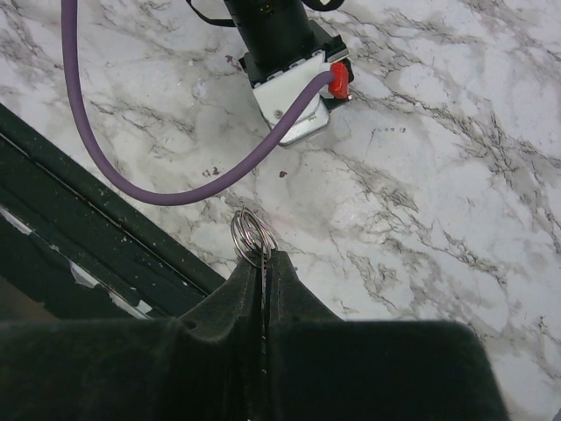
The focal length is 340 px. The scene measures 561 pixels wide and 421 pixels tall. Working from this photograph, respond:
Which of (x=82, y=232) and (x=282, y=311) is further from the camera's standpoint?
(x=82, y=232)

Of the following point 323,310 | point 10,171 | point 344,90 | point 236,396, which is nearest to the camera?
point 236,396

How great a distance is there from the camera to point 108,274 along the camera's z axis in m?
0.402

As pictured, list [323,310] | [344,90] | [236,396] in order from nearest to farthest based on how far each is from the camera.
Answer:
[236,396]
[323,310]
[344,90]

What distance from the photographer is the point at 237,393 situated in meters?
0.060

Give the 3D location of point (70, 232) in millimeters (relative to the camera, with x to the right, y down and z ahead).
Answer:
(-250, 23, 401)

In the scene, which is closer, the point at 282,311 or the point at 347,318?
the point at 282,311

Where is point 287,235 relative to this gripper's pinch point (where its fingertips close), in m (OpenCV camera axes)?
(0.012, 0.007, 0.262)

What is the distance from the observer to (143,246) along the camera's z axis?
1.337ft

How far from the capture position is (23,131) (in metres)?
0.401

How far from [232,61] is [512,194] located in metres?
0.380

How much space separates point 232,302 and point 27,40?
1.576 ft

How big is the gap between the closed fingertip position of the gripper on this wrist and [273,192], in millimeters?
265

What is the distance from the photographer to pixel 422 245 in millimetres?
417

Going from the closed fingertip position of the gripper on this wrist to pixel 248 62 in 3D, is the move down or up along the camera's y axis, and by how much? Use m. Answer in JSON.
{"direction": "up", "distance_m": 0.155}

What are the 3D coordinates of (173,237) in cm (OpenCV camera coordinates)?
(-13.0, 2.9, 40.5)

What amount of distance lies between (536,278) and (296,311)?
468 mm

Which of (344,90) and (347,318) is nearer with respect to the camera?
(344,90)

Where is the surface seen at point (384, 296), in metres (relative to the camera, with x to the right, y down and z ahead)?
(0.122, 0.100, 0.415)

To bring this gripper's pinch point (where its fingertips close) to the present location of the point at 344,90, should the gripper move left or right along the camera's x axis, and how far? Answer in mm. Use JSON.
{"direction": "right", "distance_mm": 51}

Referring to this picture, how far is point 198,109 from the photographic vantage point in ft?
1.337

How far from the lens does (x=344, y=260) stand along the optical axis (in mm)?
413

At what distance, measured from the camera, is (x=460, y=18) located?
1.384ft

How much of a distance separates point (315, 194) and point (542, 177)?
287 millimetres

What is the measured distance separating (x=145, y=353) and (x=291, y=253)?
382mm

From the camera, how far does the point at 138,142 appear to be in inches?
15.91

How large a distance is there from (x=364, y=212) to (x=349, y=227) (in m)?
0.026
